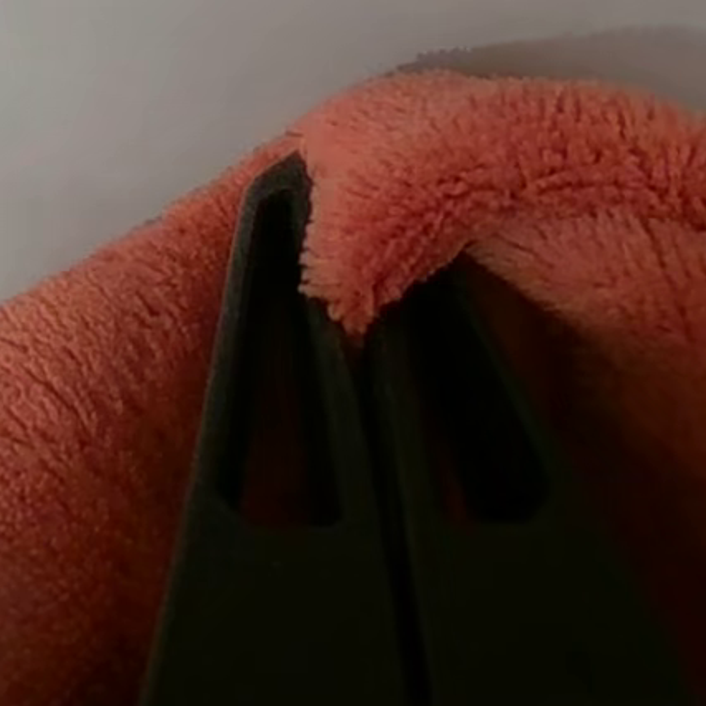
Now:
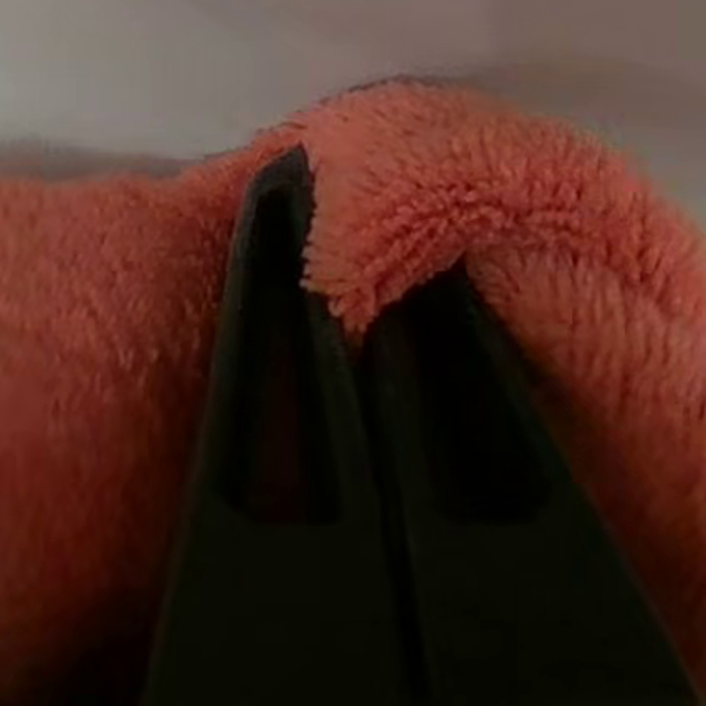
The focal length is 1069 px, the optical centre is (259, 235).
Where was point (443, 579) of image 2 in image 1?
on the gripper
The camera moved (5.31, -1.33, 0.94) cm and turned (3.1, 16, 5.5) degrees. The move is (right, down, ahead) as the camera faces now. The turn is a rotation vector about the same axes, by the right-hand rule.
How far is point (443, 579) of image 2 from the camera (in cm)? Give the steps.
In image 1: it moves with the camera, so can't triangulate
Estimated depth ≈ 7.4 cm
